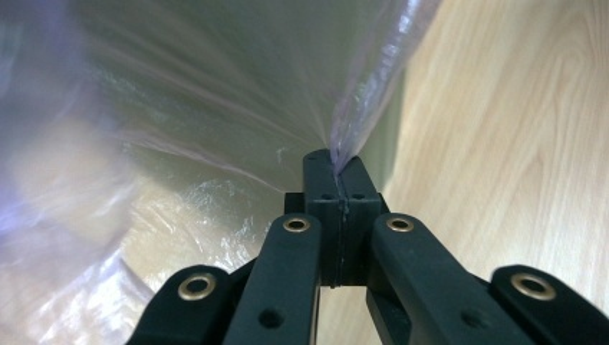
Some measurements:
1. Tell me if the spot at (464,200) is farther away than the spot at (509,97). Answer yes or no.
No.
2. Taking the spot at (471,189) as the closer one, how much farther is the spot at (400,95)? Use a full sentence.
From the viewpoint, the spot at (400,95) is farther than the spot at (471,189) by approximately 2.5 inches.
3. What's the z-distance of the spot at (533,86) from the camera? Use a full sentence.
The distance from the camera to the spot at (533,86) comes out to 9.2 inches.
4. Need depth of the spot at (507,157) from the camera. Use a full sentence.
The spot at (507,157) appears at a camera distance of 8.2 inches.
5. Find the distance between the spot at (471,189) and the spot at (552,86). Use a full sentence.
A string stretched from the spot at (471,189) to the spot at (552,86) would measure 4.3 inches.
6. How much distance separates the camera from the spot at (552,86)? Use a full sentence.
The range from the camera to the spot at (552,86) is 9.0 inches.
